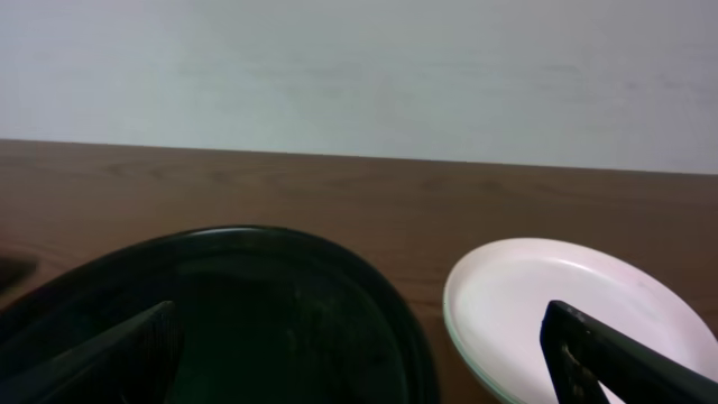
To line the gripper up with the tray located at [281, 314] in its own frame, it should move 6.7 cm to the left and 15.5 cm down.
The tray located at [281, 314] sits 24.6 cm from the gripper's fingertips.
